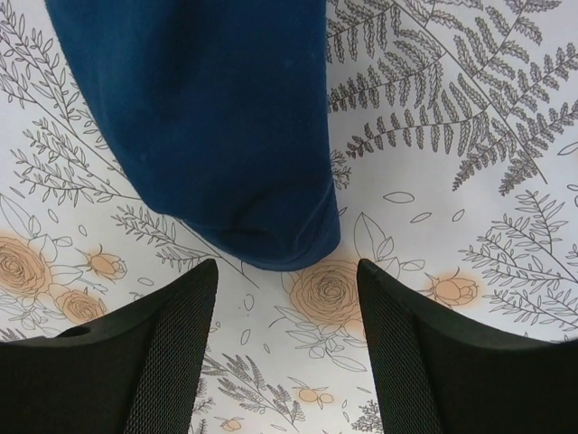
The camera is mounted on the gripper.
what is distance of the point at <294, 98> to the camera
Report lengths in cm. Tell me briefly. 10.1 centimeters, roughly.
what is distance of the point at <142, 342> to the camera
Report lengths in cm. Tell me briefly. 7.7 centimeters, roughly.
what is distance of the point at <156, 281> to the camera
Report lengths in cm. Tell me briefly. 18.3 centimeters, roughly.
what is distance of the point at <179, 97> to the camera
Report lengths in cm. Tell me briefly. 10.1 centimeters, roughly.
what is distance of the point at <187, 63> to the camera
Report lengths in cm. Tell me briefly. 9.6 centimeters, roughly.
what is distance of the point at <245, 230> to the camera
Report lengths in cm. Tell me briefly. 12.4 centimeters, roughly.
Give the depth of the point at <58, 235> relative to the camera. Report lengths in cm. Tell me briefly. 17.7 centimeters from the camera.
